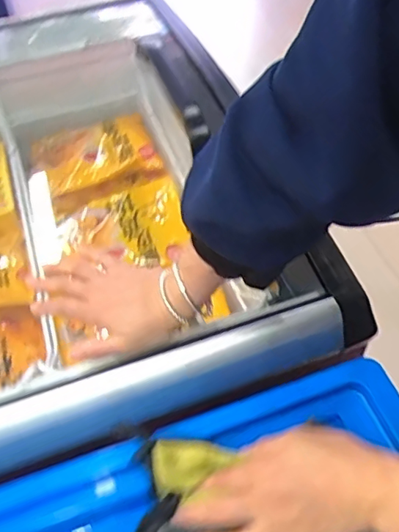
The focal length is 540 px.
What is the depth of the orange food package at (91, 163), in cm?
100.2
